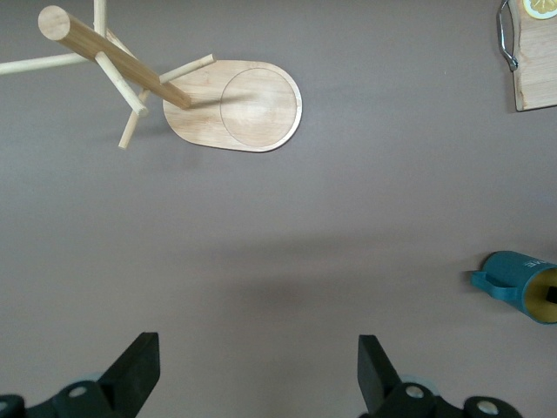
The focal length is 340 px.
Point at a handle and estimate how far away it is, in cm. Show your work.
Position in the image: (499, 292)
Opposite edges: (471, 276), (517, 299)
Apparent span = sqrt((517 - 471)**2 + (299 - 276)**2) = 51 px
Actual span ~ 7.5 cm
Distance = focal length * actual span / apparent span = 340 * 7.5 / 51 = 50.0 cm
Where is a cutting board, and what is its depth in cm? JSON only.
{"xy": [534, 34], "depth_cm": 47.5}
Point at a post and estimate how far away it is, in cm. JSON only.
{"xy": [58, 25], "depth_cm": 24.5}
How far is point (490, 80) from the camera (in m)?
0.502
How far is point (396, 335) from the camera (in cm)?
55.9
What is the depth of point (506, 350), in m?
0.553
